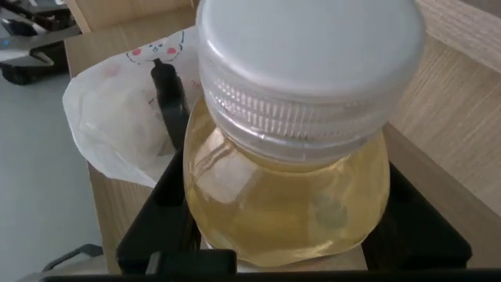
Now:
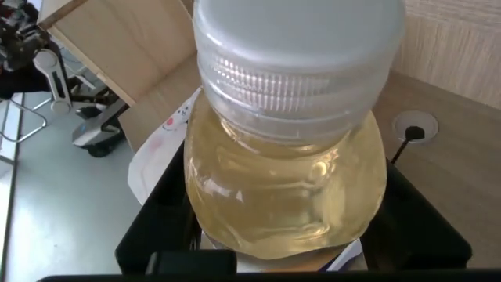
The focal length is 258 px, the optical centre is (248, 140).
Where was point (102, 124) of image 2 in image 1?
[33, 47]
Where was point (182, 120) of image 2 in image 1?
[151, 55]
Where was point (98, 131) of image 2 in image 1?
[25, 53]
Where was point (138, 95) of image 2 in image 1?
[97, 26]
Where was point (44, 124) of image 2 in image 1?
out of view
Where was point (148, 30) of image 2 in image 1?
out of view
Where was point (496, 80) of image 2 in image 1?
[432, 126]
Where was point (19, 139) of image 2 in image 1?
out of view
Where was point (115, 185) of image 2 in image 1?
[25, 121]
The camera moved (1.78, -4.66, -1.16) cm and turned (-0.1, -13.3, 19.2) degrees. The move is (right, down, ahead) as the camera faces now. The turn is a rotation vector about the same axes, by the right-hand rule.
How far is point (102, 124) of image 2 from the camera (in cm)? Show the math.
Match in image 1: (33, 47)
Lens distortion: small
Without the rotation = (33, 47) rotated by (0.1, 13.3, -19.2) degrees = (104, 116)
Parallax in y = 116 - 124 = -8 px, too small to triangulate
Estimated depth ≈ 161.7 cm
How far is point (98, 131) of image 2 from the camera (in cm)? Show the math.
Match in image 1: (25, 53)
Lens distortion: small
Without the rotation = (25, 53) rotated by (0.1, 13.3, -19.2) degrees = (100, 123)
Parallax in y = 123 - 131 = -8 px, too small to triangulate
Estimated depth ≈ 161.7 cm
